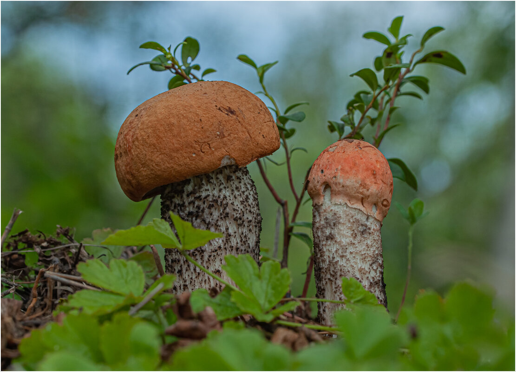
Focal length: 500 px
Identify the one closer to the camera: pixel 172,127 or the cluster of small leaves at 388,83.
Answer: Pixel 172,127.
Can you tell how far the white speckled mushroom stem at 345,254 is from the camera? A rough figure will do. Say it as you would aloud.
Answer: Two hundred one millimetres.
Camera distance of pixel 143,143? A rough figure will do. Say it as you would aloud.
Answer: Two hundred five millimetres.
